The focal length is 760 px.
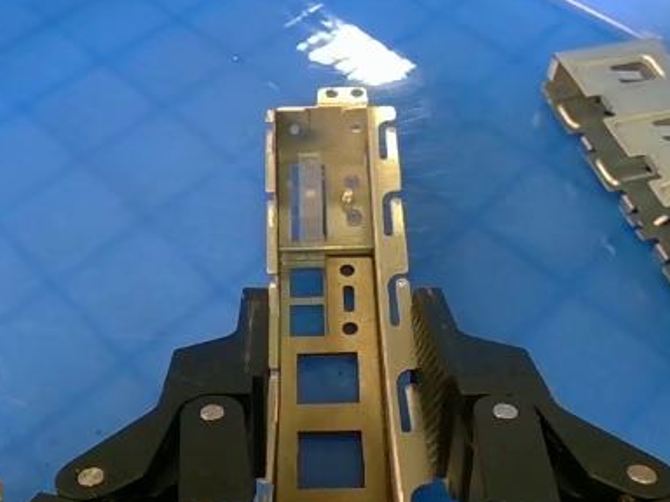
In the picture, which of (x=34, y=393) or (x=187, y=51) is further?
(x=187, y=51)

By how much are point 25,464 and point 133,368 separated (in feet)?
0.12

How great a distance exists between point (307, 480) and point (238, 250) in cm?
7.3

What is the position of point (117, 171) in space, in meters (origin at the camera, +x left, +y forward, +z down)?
(0.068, 0.237, -0.025)

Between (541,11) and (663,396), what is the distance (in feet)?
0.50

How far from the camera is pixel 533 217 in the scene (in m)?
0.22

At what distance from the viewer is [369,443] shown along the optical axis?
0.17 m

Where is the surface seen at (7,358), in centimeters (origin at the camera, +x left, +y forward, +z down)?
(8.6, 19.5, 2.8)

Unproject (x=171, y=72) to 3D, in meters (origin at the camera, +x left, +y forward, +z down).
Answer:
(0.057, 0.266, -0.062)

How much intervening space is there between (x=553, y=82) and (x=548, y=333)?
3.50 inches

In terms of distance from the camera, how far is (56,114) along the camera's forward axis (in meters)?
0.25

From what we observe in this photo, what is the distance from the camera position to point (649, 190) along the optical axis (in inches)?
8.38

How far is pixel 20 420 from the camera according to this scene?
0.602ft

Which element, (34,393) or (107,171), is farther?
(107,171)

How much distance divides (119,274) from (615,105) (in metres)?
0.15

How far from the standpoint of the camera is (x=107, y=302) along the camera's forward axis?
0.677 ft

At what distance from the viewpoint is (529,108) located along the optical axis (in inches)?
9.86

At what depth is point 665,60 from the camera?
0.24 metres

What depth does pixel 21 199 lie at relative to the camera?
23.0cm

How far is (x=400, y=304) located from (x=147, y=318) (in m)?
0.07
